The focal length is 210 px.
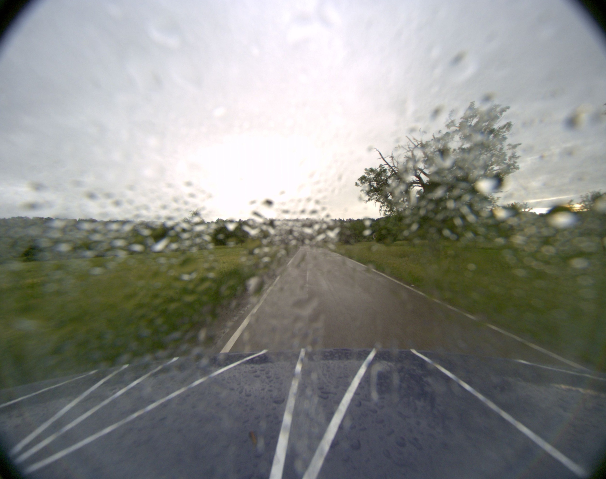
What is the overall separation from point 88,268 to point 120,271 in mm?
4377

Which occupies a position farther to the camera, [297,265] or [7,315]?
[297,265]

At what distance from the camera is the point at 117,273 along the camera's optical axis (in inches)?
411

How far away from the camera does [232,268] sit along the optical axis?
8.70 metres

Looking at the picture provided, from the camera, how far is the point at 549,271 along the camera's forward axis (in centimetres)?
804

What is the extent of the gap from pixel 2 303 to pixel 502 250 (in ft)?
104

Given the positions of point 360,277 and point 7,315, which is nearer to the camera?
point 7,315

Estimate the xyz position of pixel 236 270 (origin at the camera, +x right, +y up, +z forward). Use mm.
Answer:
(-2473, -1061, 7798)

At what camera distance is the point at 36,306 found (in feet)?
15.4

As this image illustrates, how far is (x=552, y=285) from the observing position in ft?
19.3

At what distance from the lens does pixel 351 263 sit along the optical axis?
41.8ft

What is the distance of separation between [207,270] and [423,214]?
13143mm

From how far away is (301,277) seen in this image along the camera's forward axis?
360 inches

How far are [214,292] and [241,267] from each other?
2.64m

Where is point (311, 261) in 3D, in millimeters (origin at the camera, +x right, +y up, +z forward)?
(520, -1355, 14818)

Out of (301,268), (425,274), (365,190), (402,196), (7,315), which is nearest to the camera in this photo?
(7,315)

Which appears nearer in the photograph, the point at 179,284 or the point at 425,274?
the point at 179,284

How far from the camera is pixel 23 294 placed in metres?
6.50

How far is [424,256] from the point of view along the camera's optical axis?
489 inches

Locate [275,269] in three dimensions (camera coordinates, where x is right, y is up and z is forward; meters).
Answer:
(-1.75, -1.63, 12.79)

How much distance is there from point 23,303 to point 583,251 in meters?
31.8

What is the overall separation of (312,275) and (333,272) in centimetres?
111

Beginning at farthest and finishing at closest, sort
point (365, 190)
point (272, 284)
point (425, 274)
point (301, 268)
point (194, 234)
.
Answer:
point (194, 234)
point (365, 190)
point (301, 268)
point (272, 284)
point (425, 274)
